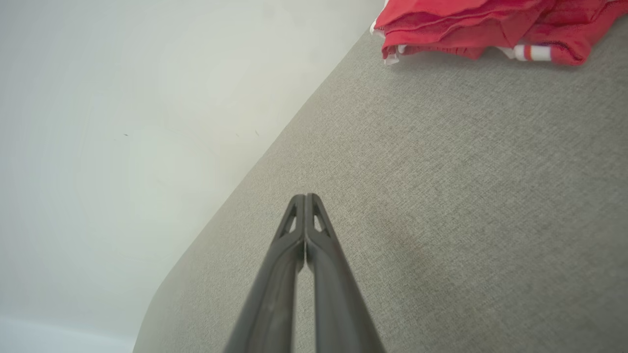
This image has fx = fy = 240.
If I'm looking through this camera, how far away is point (x=202, y=89)? Answer in inches.
Answer: About 21.5 in.
How much farther than point (x=384, y=294) is point (x=392, y=73) from the camera? Answer in inches.
Answer: That's about 3.8 in.
Point (x=276, y=27): less than 11 in from camera? Yes or no?
Answer: No.
Estimate how far from the lens point (x=582, y=288) is. Answer in inches.
Answer: 3.7 in or so.
What's the range from the camera to point (x=496, y=143)? Answer in inches.
Answer: Maybe 5.6 in.
Tell me the distance from the camera to point (x=184, y=42). Answer in inches.
Answer: The camera is 19.3 in from point (x=184, y=42).
